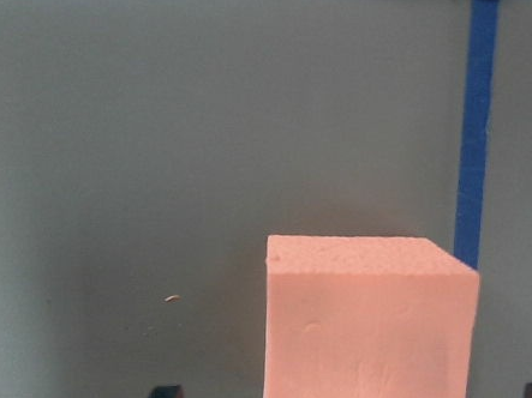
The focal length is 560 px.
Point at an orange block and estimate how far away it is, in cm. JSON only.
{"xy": [371, 314], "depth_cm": 15.4}
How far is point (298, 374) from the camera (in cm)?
15.6
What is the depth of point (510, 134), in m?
0.21
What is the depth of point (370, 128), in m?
0.20
